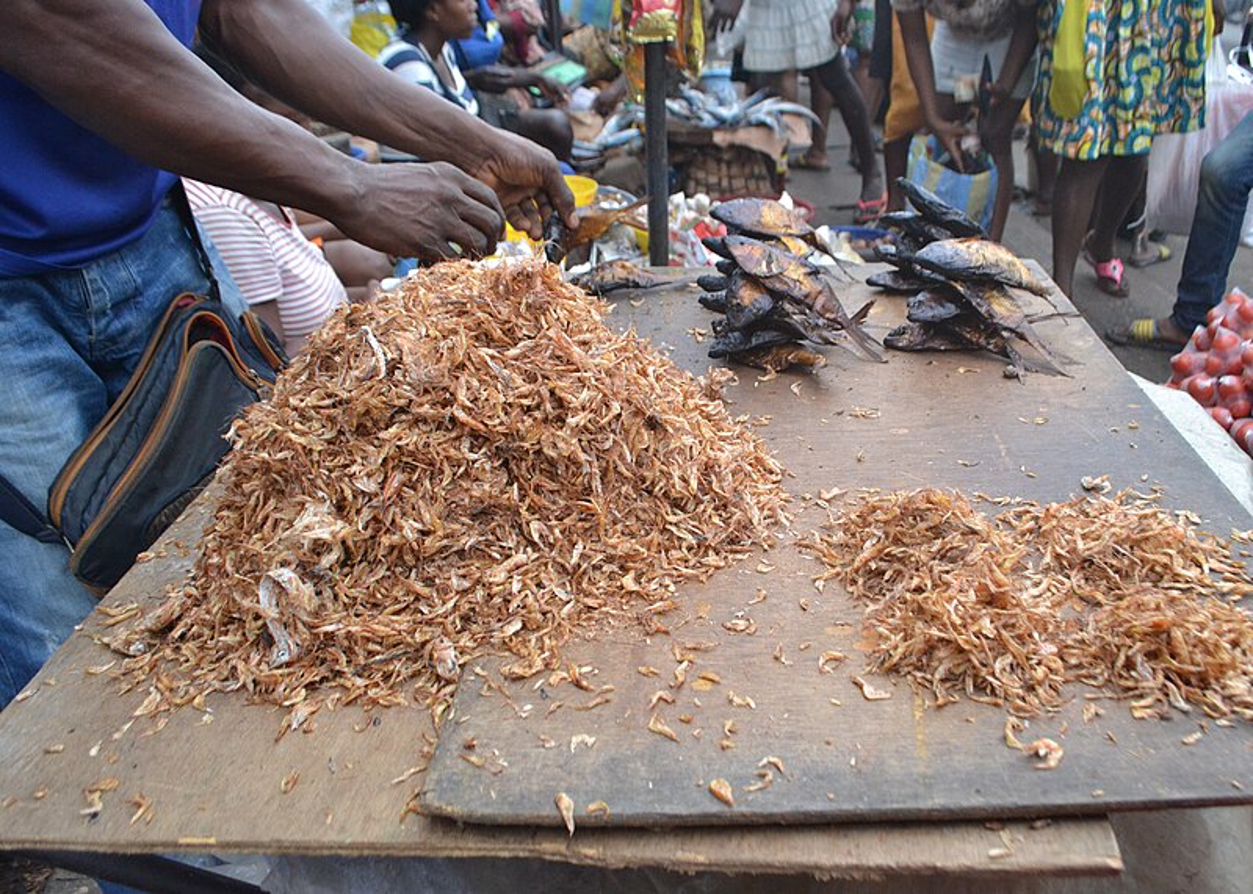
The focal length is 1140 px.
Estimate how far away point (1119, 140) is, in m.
2.403
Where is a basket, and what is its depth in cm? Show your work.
Position in the image: (727, 171)
Edge pixels: (674, 165), (782, 177)
Size in pixels = √((782 - 674)² + (177 - 165)²) = 109 px
Physical size ≈ 30.8 cm
Depth = focal length · physical size / size in pixels = 1140 · 30.8 / 109 = 322.1 cm
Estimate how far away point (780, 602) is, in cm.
114.2
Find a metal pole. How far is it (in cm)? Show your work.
Position in the image: (657, 152)
Edge pixels: (653, 44), (660, 265)
Size in pixels = √((660 - 653)² + (265 - 44)²) = 221 px
Physical size ≈ 39.9 cm
Depth = focal length · physical size / size in pixels = 1140 · 39.9 / 221 = 205.8 cm
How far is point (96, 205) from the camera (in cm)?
125.3
